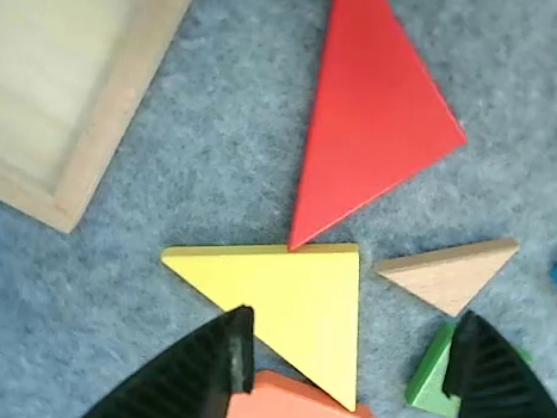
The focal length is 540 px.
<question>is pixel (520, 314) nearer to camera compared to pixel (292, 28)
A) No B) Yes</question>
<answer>A</answer>
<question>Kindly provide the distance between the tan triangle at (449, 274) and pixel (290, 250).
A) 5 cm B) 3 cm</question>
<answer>A</answer>
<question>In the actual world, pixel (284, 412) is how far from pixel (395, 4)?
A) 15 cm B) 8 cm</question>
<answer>A</answer>
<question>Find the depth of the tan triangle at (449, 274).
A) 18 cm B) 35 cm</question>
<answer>A</answer>
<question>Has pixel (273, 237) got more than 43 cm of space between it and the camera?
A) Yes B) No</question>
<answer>B</answer>
